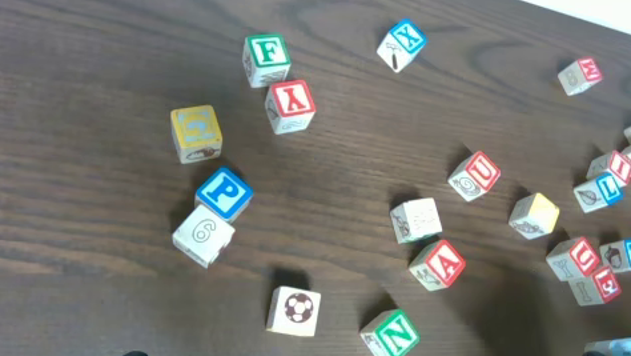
In a mirrored copy of the camera image, which side of the pale block seen at (x=296, y=303) would the yellow block seen at (x=195, y=126) appear on: right or left?
right
To place a cup beside the pale block seen at (x=296, y=303) on the side away from the yellow block seen at (x=195, y=126), should it go left or right of the pale block seen at (x=296, y=303) in the image?
right
Suppose the wrist-camera picture is spun 180 degrees. Of the yellow block seen at (x=195, y=126) or the pale block seen at (x=296, y=303), which ends up closer to the image's bottom?
the yellow block
In OpenGL-style texture coordinates with v = 0 at the bottom of the image, which has the smaller v, the yellow block seen at (x=195, y=126) or the pale block seen at (x=296, y=303)?
the pale block
